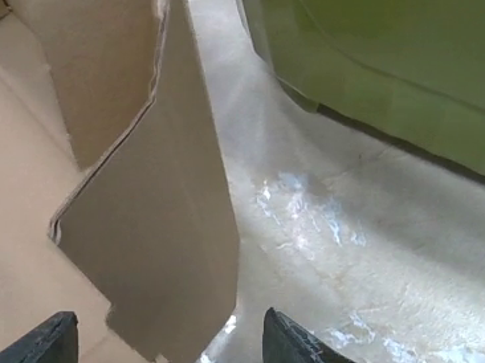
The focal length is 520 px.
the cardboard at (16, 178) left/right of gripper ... left
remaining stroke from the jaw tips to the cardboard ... 4.4 in
